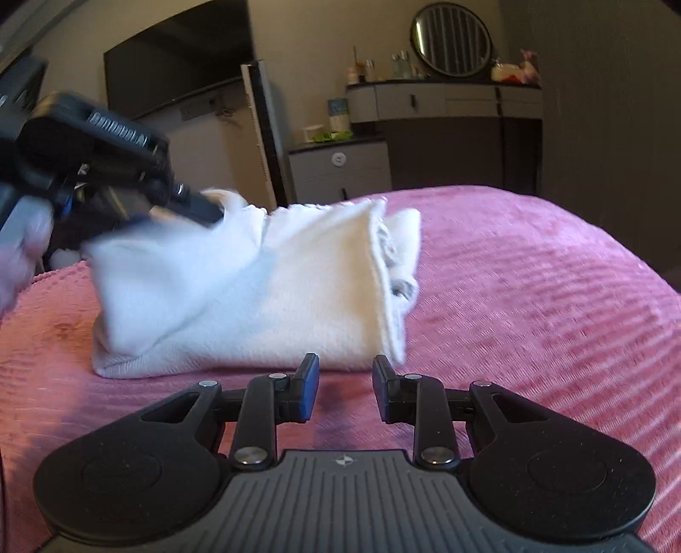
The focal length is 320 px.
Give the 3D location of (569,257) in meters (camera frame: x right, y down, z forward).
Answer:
(0.204, -0.030, 0.236)

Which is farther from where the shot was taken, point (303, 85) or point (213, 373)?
point (303, 85)

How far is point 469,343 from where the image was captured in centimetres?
18.3

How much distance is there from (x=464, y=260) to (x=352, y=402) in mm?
160

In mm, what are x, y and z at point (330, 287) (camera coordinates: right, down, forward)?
(-9, -2, 202)

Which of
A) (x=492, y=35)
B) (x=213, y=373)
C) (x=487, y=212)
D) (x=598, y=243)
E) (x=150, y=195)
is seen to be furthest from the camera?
(x=492, y=35)

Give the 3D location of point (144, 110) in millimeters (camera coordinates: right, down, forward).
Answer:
(-1141, -1027, 1340)

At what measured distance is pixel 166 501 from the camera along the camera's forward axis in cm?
3.9

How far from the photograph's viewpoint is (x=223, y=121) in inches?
58.63

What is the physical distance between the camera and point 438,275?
0.799ft

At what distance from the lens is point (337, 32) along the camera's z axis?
1185 millimetres

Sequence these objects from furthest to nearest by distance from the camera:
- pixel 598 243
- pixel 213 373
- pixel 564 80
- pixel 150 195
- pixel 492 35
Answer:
pixel 492 35, pixel 564 80, pixel 598 243, pixel 213 373, pixel 150 195

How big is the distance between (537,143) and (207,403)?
163.7 cm

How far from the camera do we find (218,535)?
35mm

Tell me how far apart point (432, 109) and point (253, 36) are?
39.60 inches

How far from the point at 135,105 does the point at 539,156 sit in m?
2.188

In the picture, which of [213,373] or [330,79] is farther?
[330,79]

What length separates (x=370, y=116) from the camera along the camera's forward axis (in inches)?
45.06

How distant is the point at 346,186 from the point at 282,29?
0.946m

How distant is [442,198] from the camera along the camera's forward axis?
401 millimetres

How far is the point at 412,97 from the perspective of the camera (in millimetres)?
1073

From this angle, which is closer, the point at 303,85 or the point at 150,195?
the point at 150,195

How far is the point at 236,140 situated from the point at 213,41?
60.9cm
